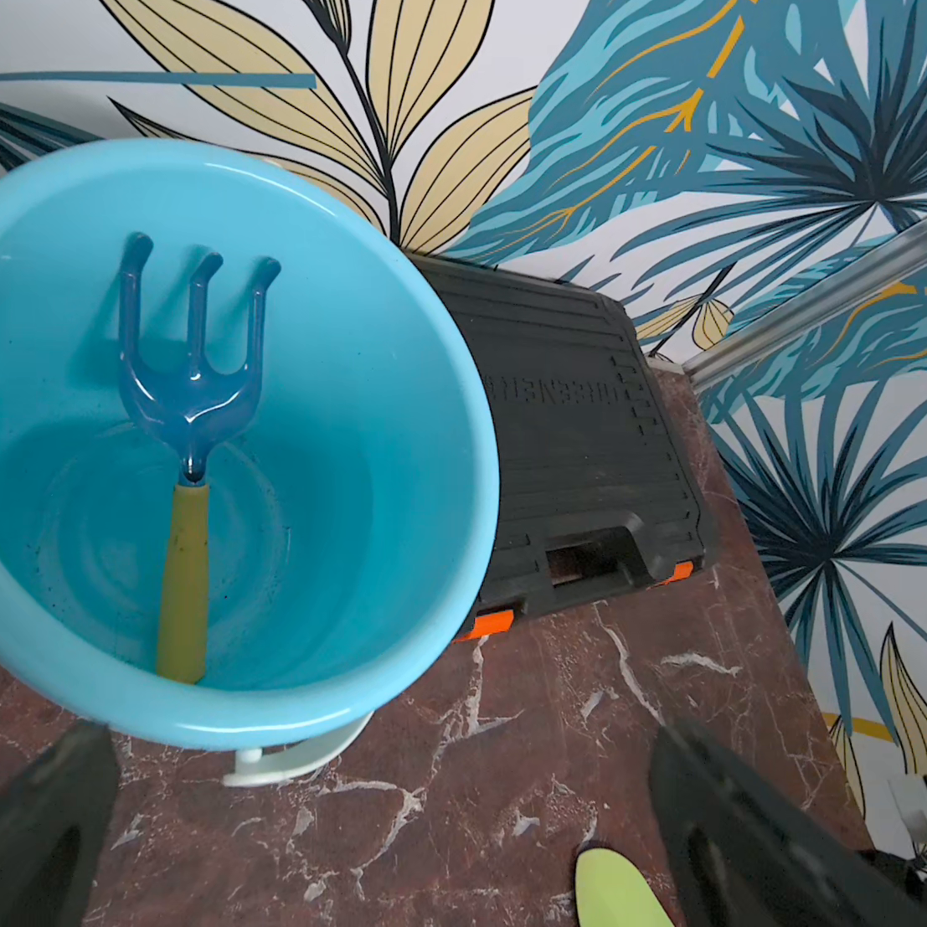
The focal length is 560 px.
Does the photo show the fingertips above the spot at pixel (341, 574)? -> no
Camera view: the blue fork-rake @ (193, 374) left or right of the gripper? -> left
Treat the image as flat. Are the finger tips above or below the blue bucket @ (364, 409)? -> below
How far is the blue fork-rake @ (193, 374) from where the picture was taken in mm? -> 277
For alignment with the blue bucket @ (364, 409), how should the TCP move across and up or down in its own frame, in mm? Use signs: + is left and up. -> (10, -47)
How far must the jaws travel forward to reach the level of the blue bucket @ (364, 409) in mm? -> 220
